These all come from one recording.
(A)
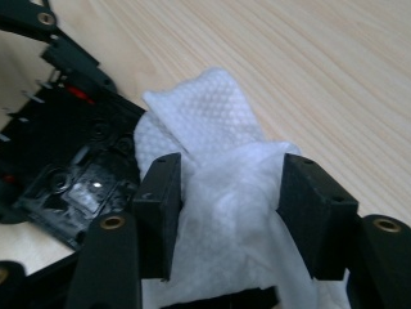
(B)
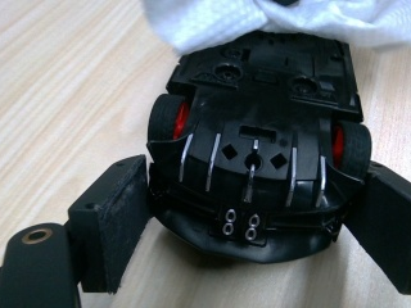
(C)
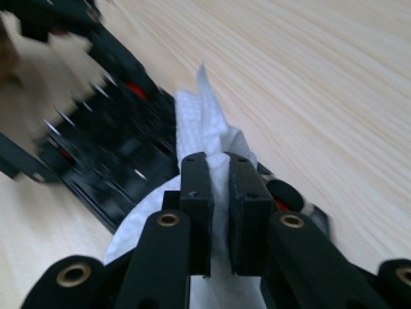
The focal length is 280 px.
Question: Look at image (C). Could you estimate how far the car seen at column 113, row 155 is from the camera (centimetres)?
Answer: 14.6

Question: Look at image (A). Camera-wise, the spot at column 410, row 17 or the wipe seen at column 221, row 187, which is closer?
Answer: wipe seen at column 221, row 187

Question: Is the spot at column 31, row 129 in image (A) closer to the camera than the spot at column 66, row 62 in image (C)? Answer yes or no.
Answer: Yes.

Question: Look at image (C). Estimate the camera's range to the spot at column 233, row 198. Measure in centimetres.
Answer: 8.3

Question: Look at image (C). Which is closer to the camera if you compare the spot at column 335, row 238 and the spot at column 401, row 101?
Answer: spot at column 335, row 238

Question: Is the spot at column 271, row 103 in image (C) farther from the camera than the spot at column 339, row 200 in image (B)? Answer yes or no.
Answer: Yes.

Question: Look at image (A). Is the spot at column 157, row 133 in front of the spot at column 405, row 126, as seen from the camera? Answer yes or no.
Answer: Yes.

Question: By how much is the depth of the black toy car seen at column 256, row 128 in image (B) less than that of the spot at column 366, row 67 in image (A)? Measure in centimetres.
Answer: 12.6

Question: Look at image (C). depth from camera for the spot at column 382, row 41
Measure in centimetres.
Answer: 21.4

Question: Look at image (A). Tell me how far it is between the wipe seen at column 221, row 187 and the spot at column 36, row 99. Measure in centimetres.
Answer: 9.2

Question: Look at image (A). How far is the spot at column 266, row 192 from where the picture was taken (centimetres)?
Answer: 9.5

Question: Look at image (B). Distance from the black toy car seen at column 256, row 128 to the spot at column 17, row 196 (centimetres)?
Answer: 11.3

